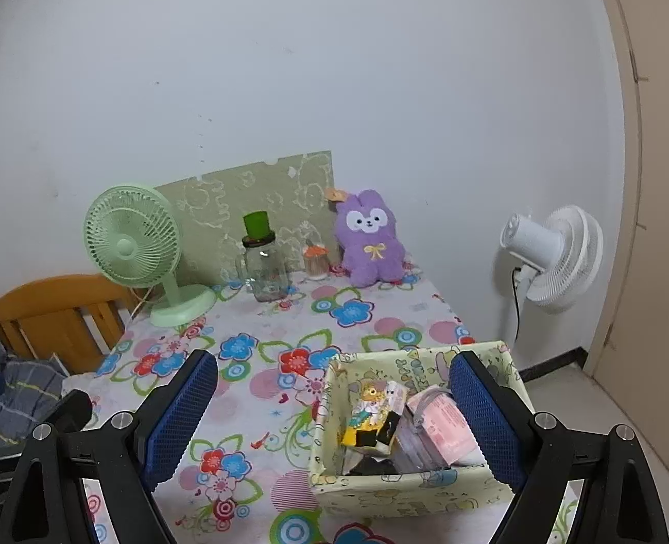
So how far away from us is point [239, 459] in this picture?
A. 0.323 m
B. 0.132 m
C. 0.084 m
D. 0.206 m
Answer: A. 0.323 m
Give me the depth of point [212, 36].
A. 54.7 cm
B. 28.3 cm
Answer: A. 54.7 cm
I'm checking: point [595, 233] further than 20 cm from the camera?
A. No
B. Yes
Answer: B. Yes
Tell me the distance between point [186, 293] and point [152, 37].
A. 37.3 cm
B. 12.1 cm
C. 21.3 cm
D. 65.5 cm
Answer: D. 65.5 cm
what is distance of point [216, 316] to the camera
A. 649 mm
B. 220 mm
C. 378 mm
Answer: A. 649 mm
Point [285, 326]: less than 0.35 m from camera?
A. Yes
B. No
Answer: B. No
